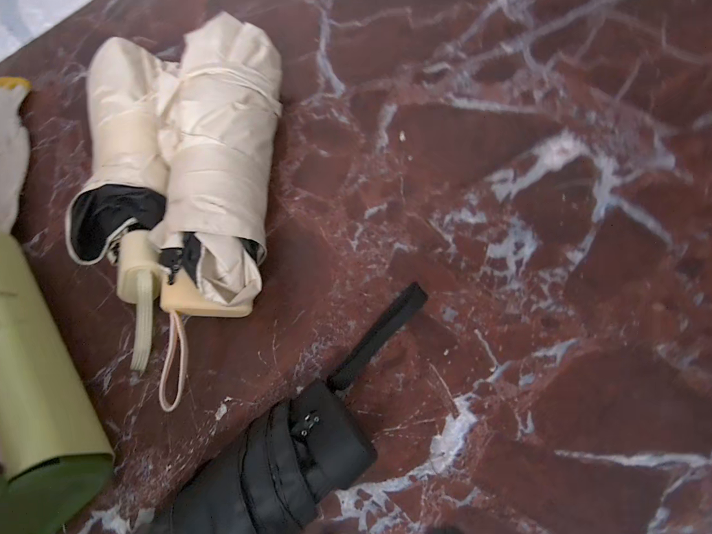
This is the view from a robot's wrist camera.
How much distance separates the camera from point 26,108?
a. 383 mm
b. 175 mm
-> a
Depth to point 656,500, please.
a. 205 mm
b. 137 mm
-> a
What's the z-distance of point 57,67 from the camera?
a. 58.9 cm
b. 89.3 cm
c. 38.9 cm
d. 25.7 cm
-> c
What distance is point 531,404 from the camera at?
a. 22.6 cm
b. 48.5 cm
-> a
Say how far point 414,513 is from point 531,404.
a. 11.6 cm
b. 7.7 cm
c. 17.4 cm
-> b
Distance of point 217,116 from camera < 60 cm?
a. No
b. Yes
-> b
